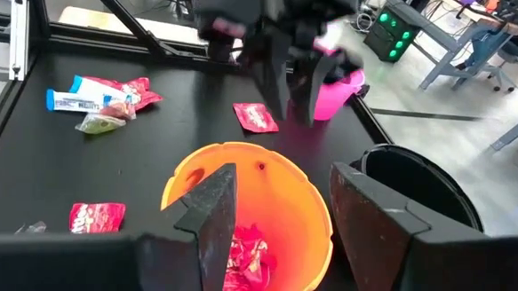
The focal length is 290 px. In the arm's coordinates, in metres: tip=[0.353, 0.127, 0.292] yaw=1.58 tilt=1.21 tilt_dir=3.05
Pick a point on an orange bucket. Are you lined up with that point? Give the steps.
Orange bucket: pixel (280, 203)
Going straight down, the gripper lands: below the picture
Offset right in the picture ≈ 0.077 m
Offset up in the picture ≈ 0.145 m
Picture right, in the arm's axes = (cos(yaw), sin(yaw)) = (cos(1.58), sin(1.58)) = (-0.009, 1.000)
Picture up, in the arm's axes = (-sin(yaw), cos(yaw)) = (-1.000, -0.009)
Move = offset right × picture right + offset up × picture up = 0.077 × (-0.009, 1.000) + 0.145 × (-1.000, -0.009) = (-0.146, 0.076) m
New position = tip + move = (0.353, 0.127) + (-0.146, 0.076) = (0.207, 0.203) m
Length of the move = √((-0.146)² + 0.076²) = 0.165 m
Lined up (within 0.02 m)? 0.165 ≥ 0.02, so no
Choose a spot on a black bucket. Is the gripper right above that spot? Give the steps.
Black bucket: pixel (391, 163)
Going straight down, the gripper lands: below the picture
Offset right in the picture ≈ 0.266 m
Offset up in the picture ≈ 0.242 m
Picture right, in the arm's axes = (cos(yaw), sin(yaw)) = (cos(1.58), sin(1.58)) = (-0.009, 1.000)
Picture up, in the arm's axes = (-sin(yaw), cos(yaw)) = (-1.000, -0.009)
Move = offset right × picture right + offset up × picture up = 0.266 × (-0.009, 1.000) + 0.242 × (-1.000, -0.009) = (-0.244, 0.264) m
New position = tip + move = (0.353, 0.127) + (-0.244, 0.264) = (0.109, 0.391) m
Length of the move = √((-0.244)² + 0.264²) = 0.359 m
Lined up (within 0.02 m)? 0.359 ≥ 0.02, so no
